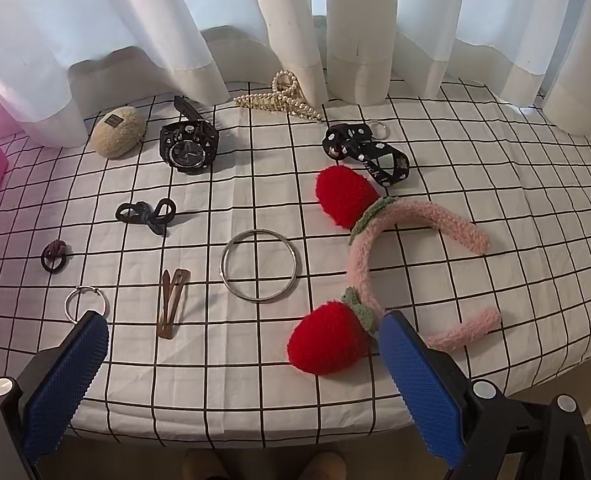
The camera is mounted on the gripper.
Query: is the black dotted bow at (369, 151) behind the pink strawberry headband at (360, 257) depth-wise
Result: yes
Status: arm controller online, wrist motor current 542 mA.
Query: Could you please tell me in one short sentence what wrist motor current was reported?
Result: The reported wrist motor current is 542 mA.
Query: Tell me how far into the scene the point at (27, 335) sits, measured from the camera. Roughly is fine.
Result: 0.28 m
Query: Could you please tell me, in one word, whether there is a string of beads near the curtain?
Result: Yes
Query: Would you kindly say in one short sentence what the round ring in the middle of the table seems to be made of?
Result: It seems to be made of silver-coloured metal.
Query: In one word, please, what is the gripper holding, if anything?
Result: Nothing
